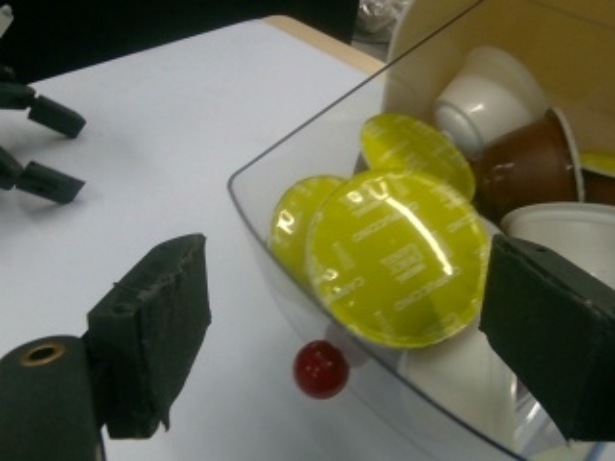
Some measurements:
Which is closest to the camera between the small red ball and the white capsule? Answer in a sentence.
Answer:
Between the white capsule and the small red ball, the nearer to the camera turns out to be the small red ball.
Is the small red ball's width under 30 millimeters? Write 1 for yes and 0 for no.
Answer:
1
